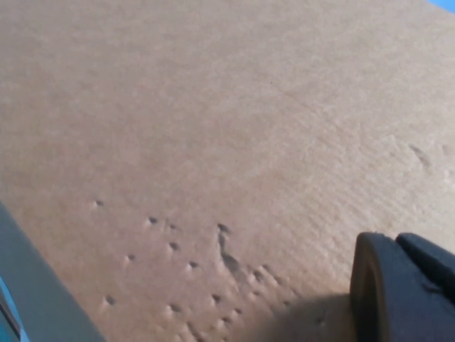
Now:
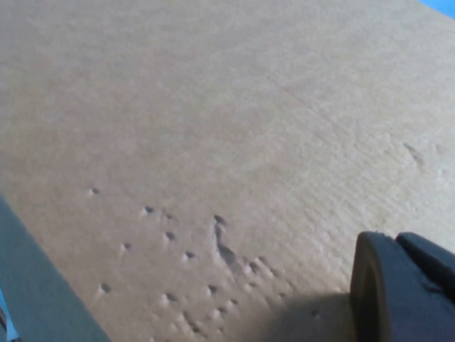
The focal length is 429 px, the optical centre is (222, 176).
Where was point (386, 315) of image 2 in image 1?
on the gripper
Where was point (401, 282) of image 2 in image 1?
on the gripper
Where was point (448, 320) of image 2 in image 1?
on the gripper
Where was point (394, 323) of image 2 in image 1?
on the gripper
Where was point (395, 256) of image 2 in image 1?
on the gripper
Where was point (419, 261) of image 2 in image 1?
on the gripper
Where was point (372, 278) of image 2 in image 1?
on the gripper
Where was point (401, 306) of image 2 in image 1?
on the gripper
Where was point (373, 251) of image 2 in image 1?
on the gripper
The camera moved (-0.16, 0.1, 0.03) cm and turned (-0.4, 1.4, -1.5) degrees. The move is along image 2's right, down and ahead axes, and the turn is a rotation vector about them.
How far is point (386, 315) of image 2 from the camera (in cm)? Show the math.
Match in image 1: it moves with the camera, so can't triangulate
Estimated depth: about 7.9 cm
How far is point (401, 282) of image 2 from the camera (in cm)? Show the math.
Match in image 1: it moves with the camera, so can't triangulate
Estimated depth: about 9.0 cm
